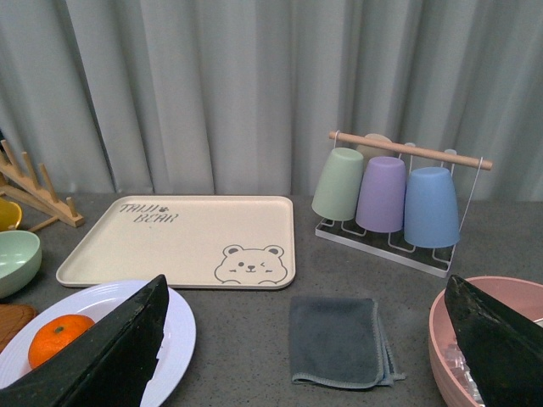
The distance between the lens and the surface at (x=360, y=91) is 27.3 in.
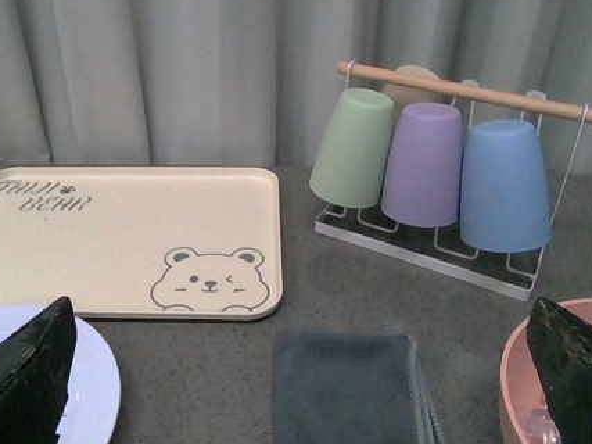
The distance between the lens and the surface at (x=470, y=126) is 22.3 in.
